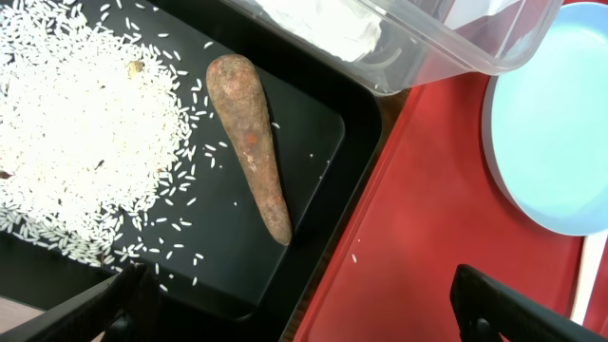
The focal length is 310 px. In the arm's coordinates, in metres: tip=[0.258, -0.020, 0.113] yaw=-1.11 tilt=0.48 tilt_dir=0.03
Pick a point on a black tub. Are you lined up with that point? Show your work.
Black tub: at (254, 274)
Where the gripper would land: (267, 219)
Error right in the image ≈ -0.008 m
Error up in the image ≈ -0.042 m
Image right, in the arm's axes = (cos(yaw), sin(yaw)) = (cos(-1.11), sin(-1.11)) = (0.445, -0.896)
Image up, in the arm's axes = (-sin(yaw), cos(yaw)) = (0.896, 0.445)
Move = error right · image right + error up · image up = -0.008 · (0.445, -0.896) + (-0.042) · (0.896, 0.445) = (-0.041, -0.012) m
Target = tip + move = (0.258, -0.020) + (-0.041, -0.012) = (0.217, -0.032) m
Length of the move = √((-0.041)² + (-0.012)²) = 0.043 m
Lined up (within 0.02 m)? 0.043 ≥ 0.02, so no
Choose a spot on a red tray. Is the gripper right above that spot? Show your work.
Red tray: at (435, 219)
Where the gripper would land: (267, 219)
Error right in the image ≈ 0.133 m
Error up in the image ≈ -0.008 m
Image right, in the arm's axes = (cos(yaw), sin(yaw)) = (cos(-1.11), sin(-1.11)) = (0.445, -0.896)
Image up, in the arm's axes = (-sin(yaw), cos(yaw)) = (0.896, 0.445)
Move = error right · image right + error up · image up = 0.133 · (0.445, -0.896) + (-0.008) · (0.896, 0.445) = (0.052, -0.123) m
Target = tip + move = (0.258, -0.020) + (0.052, -0.123) = (0.310, -0.143) m
Length of the move = √(0.052² + (-0.123)²) = 0.134 m
Lined up (within 0.02 m)? 0.134 ≥ 0.02, so no
